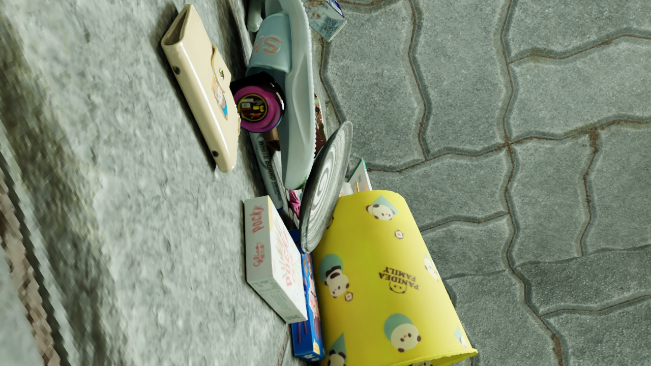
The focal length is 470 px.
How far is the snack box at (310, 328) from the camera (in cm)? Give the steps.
Edges: (296, 229), (310, 361)
Physical size: about 17.4 cm
Size in pixels = sqrt((310 - 296)^2 + (361 - 229)^2) = 133 px
Distance = focal length * physical size / size in pixels = 470 * 17.4 / 133 = 61.5 cm
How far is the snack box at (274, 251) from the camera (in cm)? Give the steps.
Edges: (267, 195), (282, 318)
Physical size: about 13.1 cm
Size in pixels = sqrt((282 - 267)^2 + (318 - 195)^2) = 124 px
Distance = focal length * physical size / size in pixels = 470 * 13.1 / 124 = 49.7 cm
